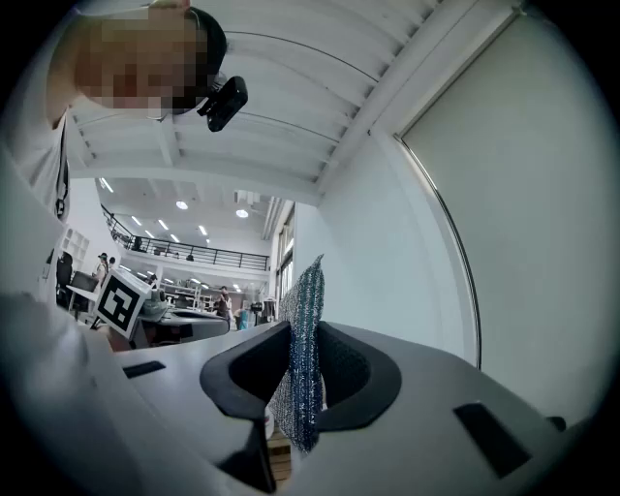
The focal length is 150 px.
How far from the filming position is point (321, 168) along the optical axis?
168.3 centimetres

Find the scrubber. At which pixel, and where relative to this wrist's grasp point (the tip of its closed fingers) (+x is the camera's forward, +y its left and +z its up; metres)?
[300,358], offset (-0.018, -0.001, -0.026)

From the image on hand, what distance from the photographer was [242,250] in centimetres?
557.4

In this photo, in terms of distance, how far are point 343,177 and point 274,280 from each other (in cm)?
440.9

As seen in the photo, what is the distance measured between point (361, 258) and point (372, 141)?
39.50 inches

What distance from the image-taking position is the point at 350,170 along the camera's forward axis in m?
1.335

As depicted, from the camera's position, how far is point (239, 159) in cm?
148.0

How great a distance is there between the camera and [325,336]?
3.52 inches

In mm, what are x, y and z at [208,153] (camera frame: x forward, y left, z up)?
(1347, 1183, 1094)

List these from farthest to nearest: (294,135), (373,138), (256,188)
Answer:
(256,188), (294,135), (373,138)

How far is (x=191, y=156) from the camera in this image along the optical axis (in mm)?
1331

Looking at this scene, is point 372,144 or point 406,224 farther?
point 372,144

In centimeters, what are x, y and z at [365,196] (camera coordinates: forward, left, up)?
(108.4, -44.3, 40.0)

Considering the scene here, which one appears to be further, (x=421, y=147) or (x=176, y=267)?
(x=176, y=267)

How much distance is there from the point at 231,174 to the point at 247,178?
199 millimetres

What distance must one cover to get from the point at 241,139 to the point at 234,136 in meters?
0.079

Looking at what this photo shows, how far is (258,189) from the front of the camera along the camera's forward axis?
1.638m
